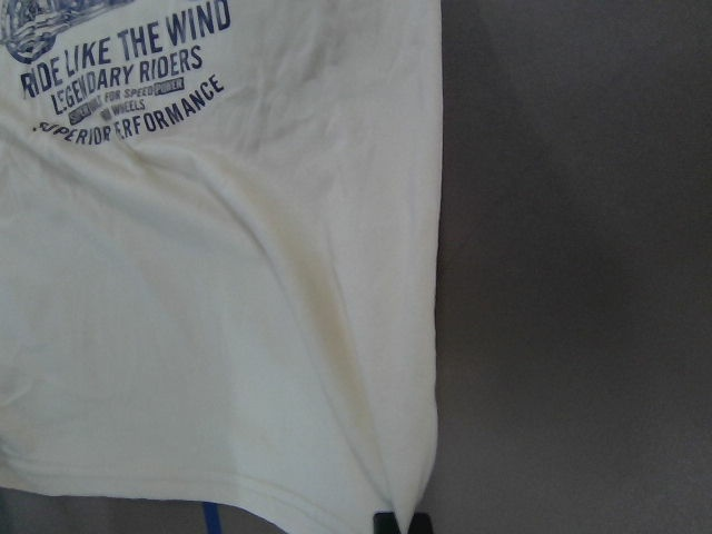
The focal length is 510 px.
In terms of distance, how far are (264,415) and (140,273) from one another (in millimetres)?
112

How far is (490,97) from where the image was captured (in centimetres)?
23.7

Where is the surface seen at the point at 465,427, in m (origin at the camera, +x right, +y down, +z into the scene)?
(0.053, 0.080, 0.253)

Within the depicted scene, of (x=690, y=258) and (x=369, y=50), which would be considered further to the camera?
(x=369, y=50)

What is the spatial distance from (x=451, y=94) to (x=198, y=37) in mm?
144

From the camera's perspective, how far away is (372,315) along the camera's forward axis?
231mm

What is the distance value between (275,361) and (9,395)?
21.3 cm

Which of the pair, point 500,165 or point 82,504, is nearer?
point 500,165

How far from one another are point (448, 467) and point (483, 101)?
179 millimetres

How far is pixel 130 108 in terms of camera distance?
298mm

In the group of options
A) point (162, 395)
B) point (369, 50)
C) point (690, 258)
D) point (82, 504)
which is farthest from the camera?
point (82, 504)

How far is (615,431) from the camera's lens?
0.761ft

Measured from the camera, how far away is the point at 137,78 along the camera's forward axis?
29.5 cm

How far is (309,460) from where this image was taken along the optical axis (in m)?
0.257

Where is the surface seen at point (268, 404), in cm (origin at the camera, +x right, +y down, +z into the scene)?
(-4.8, 7.5, 27.7)

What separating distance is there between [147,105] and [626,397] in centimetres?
29.1

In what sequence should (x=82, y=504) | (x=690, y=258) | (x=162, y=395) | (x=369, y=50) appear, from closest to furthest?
(x=690, y=258)
(x=369, y=50)
(x=162, y=395)
(x=82, y=504)

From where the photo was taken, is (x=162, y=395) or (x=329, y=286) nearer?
(x=329, y=286)

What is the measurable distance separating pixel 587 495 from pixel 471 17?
0.228m

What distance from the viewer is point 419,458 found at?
0.191 m

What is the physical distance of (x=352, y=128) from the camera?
0.843ft

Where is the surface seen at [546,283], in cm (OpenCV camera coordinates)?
(8.7, 0.8, 23.6)

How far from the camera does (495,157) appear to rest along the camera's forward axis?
0.239 metres
